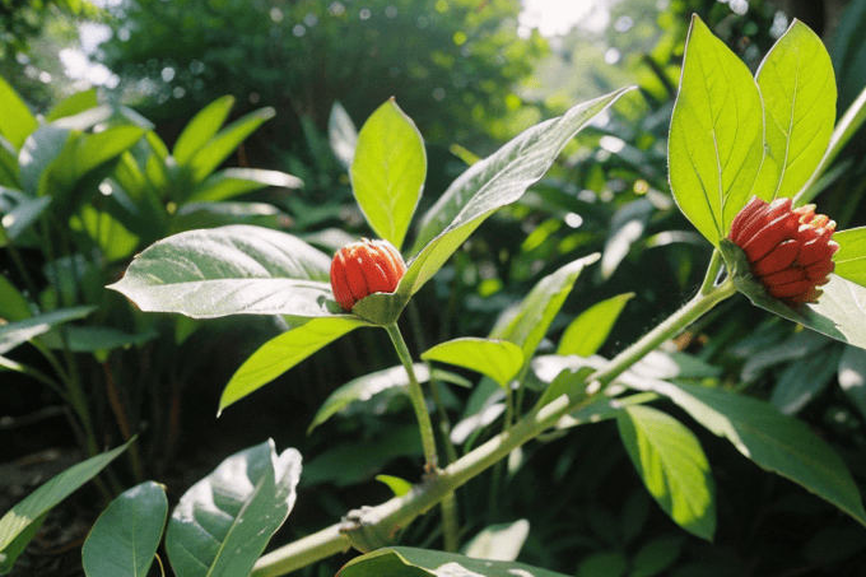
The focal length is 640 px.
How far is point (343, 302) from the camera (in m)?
0.184
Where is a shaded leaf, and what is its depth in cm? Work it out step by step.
Position in the image: (671, 468)
Opposite edges: (633, 406), (712, 538)
Apparent size = sqrt((712 - 633)^2 + (538 - 406)^2) = 154 px
Actual size ≈ 6.6 cm
Distance from the camera = focal length * actual size / apparent size = 640 * 6.6 / 154 = 27.4 cm
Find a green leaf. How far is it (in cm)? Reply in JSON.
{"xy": [773, 443], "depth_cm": 25.4}
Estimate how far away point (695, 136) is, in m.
0.186
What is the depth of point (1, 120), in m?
0.344
